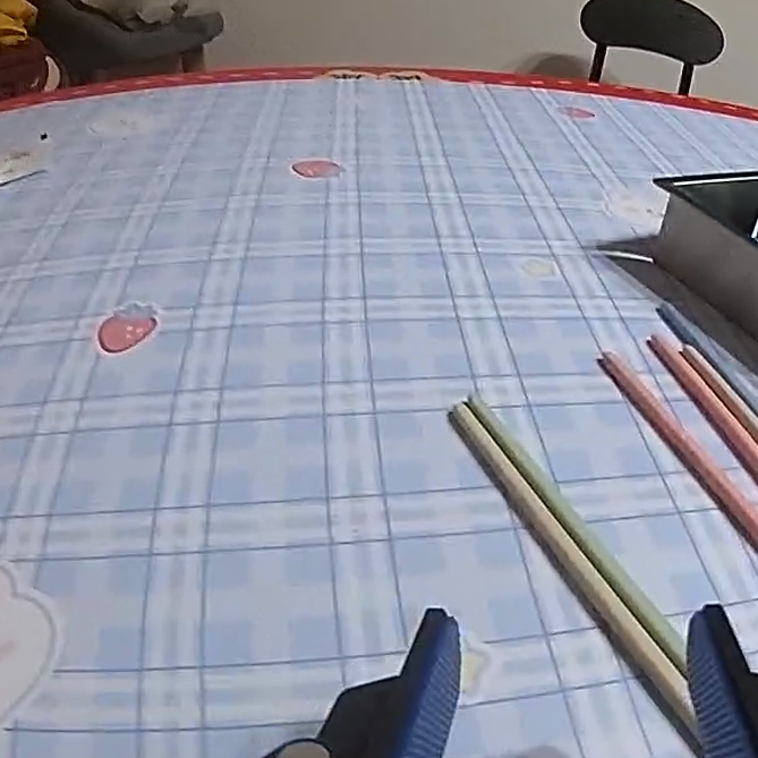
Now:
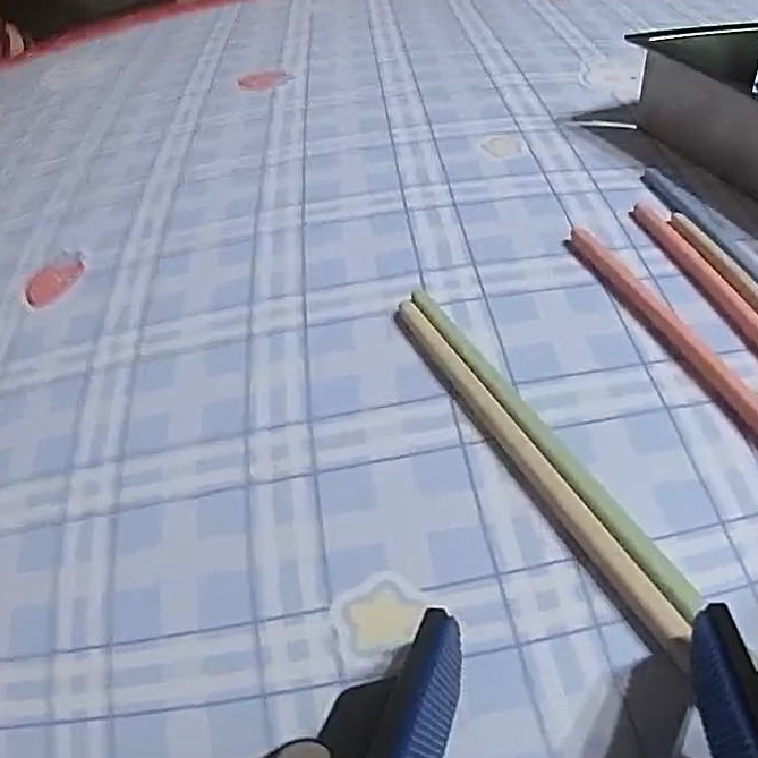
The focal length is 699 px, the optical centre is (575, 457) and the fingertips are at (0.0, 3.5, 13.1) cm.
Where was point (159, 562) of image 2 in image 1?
[248, 601]
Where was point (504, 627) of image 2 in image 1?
[550, 676]
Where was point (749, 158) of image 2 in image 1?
[750, 300]
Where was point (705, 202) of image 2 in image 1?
[710, 336]
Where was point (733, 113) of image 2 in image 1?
[740, 261]
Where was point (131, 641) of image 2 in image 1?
[223, 666]
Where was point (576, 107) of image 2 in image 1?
[600, 235]
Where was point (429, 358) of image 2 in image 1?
[478, 452]
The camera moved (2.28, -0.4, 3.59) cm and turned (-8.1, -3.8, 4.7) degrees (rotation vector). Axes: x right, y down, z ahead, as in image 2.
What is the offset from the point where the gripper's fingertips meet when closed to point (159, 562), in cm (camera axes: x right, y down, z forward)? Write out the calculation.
Match in image 1: (248, 601)
Lens distortion: too large to triangulate
Estimated depth ~ 13.3 cm
Right of the camera ~ -9.2 cm
Down from the camera ~ 2.3 cm
From the fingertips = (right, down, depth) - fingertips = (-9.2, 2.3, 13.3) - (0.0, 3.5, 13.1) = (-9.2, -1.2, 0.2) cm
Would the fingertips close on that exact spot? no
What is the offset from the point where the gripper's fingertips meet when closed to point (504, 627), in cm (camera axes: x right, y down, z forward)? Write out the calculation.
Match in image 1: (550, 676)
Lens distortion: small
Without the rotation = (550, 676) rotated by (8.1, 3.8, -4.7) degrees = (610, 571)
Parallax in x = 610 - 504 = 106 px
Pixels from centre = 610 - 575 = 35 px
Depth = (focal length * move right - pixels from centre * move ahead) / parallax = (699 * 2.28 - 35 * 3.59) / 106 = (1593.72 - 125.65) / 106 = 1468.07 / 106 = 13.8 cm
Right of the camera = (x - centre x) * depth / focal length = (504 - 575) * 13.8 / 699 = -1.4 cm
Down from the camera = (y - centre y) * depth / focal length = (627 - 457) * 13.8 / 699 = 3.4 cm
From the fingertips = (right, down, depth) - fingertips = (-1.4, 3.4, 13.8) - (0.0, 3.5, 13.1) = (-1.4, -0.1, 0.7) cm
Would the fingertips close on that exact spot? maybe
